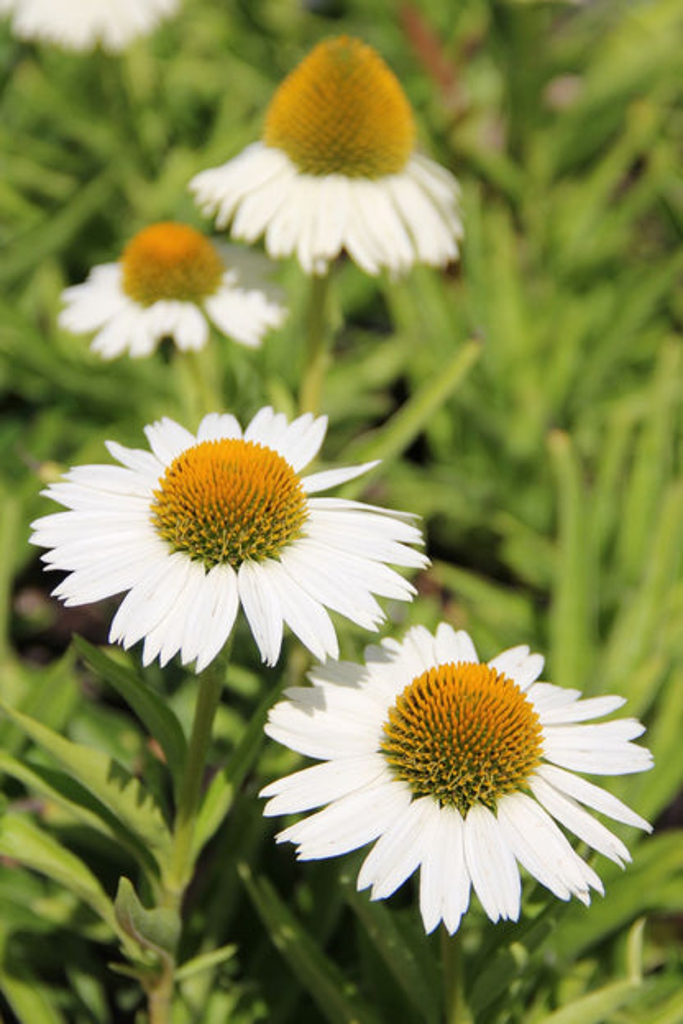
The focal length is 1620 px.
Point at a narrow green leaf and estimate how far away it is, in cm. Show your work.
Location: (572, 571)
Edges: (565, 434), (575, 683)
Size in pixels = √((575 - 565)² + (683 - 434)²) = 249 px
Actual size ≈ 8.0 cm
Depth = focal length · actual size / size in pixels = 1620 · 8.0 / 249 = 52.0 cm
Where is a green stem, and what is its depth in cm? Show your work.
Location: (196, 775)
Edges: (176, 903), (229, 647)
Size in pixels = √((229 - 176)² + (903 - 647)²) = 261 px
Actual size ≈ 6.1 cm
Depth = focal length · actual size / size in pixels = 1620 · 6.1 / 261 = 37.9 cm
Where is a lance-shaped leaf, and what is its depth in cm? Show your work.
Location: (146, 921)
Edges: (117, 893), (174, 949)
Size in pixels = √((174 - 117)² + (949 - 893)²) = 80 px
Actual size ≈ 1.8 cm
Depth = focal length · actual size / size in pixels = 1620 · 1.8 / 80 = 36.5 cm
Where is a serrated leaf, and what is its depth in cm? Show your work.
Location: (140, 703)
Edges: (81, 637), (184, 762)
Size in pixels = √((184 - 81)² + (762 - 637)²) = 162 px
Actual size ≈ 3.9 cm
Depth = focal length · actual size / size in pixels = 1620 · 3.9 / 162 = 39.0 cm
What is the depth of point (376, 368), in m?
0.661
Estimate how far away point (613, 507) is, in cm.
61.6
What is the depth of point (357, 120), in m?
0.461
